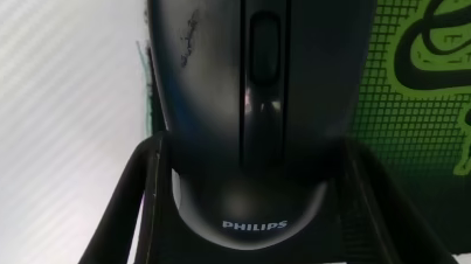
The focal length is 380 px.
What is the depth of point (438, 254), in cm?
8.2
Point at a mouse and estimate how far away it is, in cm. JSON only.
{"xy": [260, 16], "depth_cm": 9.1}
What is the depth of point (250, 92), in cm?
9.8
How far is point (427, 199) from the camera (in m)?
0.20
